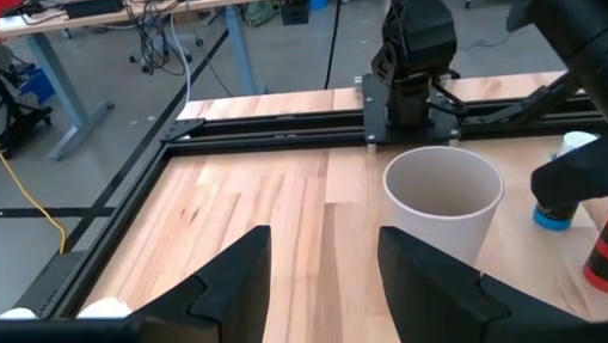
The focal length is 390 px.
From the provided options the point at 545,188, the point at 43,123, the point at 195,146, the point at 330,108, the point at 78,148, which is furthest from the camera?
the point at 43,123

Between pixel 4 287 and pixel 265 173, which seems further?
pixel 4 287

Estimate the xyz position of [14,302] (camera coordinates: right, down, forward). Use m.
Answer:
(-1.141, 0.518, 1.464)

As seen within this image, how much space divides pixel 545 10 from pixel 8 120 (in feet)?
9.628

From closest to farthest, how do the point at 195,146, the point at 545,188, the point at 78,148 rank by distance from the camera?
1. the point at 545,188
2. the point at 195,146
3. the point at 78,148

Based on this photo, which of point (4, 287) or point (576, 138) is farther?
point (4, 287)

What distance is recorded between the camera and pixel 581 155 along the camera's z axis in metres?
0.220

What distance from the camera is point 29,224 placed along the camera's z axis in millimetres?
1842

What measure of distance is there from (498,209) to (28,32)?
7.051ft

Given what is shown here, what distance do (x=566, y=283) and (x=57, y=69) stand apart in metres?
2.762

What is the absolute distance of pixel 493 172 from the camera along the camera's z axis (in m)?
0.286

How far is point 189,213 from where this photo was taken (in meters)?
0.489

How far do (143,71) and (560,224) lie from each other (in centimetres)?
341.7

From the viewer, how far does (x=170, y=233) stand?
18.23 inches

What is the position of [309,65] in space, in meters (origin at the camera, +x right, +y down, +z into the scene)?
(0.041, -0.796, 2.918)

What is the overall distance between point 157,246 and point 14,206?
2.038 meters

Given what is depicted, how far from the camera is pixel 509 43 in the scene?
2756mm

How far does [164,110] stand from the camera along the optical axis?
2632 mm

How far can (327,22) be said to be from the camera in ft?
11.851

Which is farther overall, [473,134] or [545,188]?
[473,134]

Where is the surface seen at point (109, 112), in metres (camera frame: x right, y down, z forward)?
(-1.386, -0.416, 2.704)

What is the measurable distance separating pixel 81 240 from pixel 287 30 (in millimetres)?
2607

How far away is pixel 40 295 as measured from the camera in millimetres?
1476
